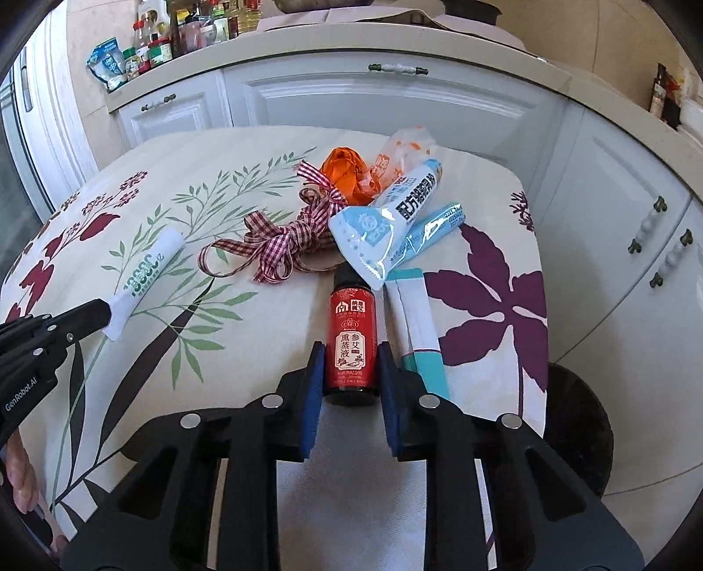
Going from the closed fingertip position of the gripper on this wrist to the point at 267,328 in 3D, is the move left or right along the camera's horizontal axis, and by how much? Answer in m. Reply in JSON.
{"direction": "left", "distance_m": 0.046}

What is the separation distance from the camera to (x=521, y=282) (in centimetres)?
15.7

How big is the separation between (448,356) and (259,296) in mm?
109

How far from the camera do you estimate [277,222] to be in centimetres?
19.4

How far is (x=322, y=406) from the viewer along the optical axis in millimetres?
112

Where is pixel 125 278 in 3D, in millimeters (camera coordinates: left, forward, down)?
(182, 160, -4)

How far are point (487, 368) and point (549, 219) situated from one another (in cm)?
64.3

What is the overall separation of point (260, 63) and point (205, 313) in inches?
22.27

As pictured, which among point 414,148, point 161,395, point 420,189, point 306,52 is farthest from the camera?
point 306,52

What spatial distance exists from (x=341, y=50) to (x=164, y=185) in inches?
16.54

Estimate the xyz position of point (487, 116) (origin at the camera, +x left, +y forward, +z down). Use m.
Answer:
(-0.298, 0.463, -0.369)

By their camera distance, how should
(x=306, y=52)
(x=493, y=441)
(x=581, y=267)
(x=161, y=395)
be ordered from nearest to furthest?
(x=493, y=441) < (x=161, y=395) < (x=306, y=52) < (x=581, y=267)

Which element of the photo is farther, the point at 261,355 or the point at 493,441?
the point at 261,355

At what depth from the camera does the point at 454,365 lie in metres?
0.12

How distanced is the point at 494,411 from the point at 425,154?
19.5 cm

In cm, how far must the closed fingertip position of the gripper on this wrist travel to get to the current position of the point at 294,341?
3.2

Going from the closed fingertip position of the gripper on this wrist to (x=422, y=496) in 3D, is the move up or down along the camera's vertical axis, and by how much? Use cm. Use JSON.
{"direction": "down", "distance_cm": 5.2}

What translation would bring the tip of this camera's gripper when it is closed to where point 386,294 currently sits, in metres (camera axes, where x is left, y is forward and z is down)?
(-0.018, 0.023, -0.030)

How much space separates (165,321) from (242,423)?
0.368 ft

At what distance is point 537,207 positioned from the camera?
0.60 meters

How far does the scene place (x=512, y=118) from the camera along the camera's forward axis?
44.9 centimetres

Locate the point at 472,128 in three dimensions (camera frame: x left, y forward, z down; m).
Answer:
(-0.268, 0.492, -0.348)

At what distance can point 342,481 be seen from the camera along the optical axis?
0.295 ft

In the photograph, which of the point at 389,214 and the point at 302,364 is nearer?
the point at 302,364

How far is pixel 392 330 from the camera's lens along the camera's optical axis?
0.449 feet

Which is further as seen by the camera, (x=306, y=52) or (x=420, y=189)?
(x=306, y=52)

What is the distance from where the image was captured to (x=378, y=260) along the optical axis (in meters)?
0.14
